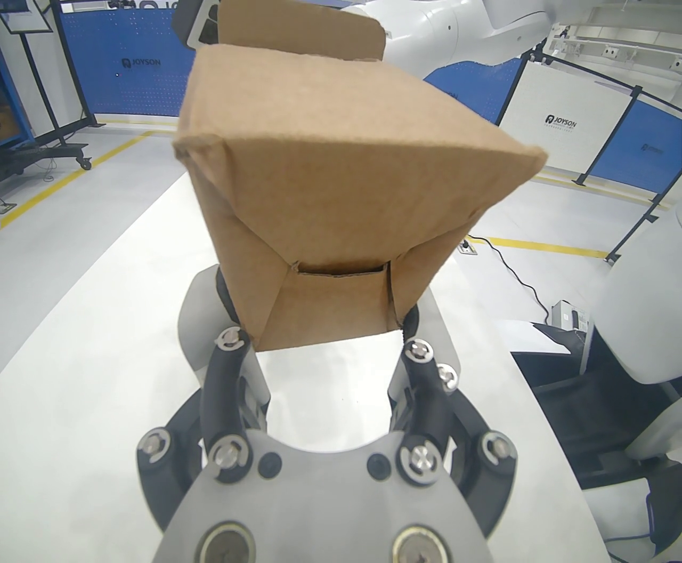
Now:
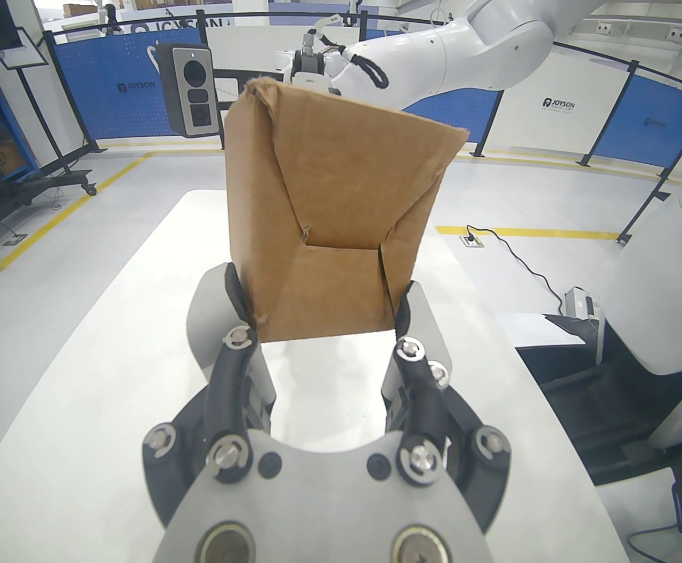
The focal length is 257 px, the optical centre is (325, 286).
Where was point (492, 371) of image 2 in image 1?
[484, 367]
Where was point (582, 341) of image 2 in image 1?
[567, 351]
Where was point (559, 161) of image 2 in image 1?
[556, 178]
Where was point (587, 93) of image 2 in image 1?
[589, 114]
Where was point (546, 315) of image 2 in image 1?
[535, 324]
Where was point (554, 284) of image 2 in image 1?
[542, 296]
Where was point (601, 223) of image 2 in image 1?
[591, 241]
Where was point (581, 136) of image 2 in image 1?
[579, 155]
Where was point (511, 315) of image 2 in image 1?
[500, 321]
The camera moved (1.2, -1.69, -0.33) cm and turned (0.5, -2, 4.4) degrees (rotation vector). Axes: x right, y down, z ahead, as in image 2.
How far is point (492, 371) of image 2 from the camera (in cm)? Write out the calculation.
Same point in image 1: (484, 367)
Lens distortion: small
With the camera's turn undone = (484, 367) rotated by (-0.5, 2, -4.4) degrees = (503, 358)
Disparity in y = 358 − 371 = -13 px
Pixels from centre = 358 − 286 = 72 px
Depth = (focal length × move down − pixels from centre × move ahead) ÷ disparity = (257 × (-1.69) − 72 × (-0.33)) ÷ (-13) = (-434.33 − (-23.76)) ÷ (-13) = -410.57 ÷ (-13) = 31.6 cm
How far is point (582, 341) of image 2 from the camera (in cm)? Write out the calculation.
Same point in image 1: (567, 351)
Lens distortion: too large to triangulate
Depth by eye ≈ 63.6 cm
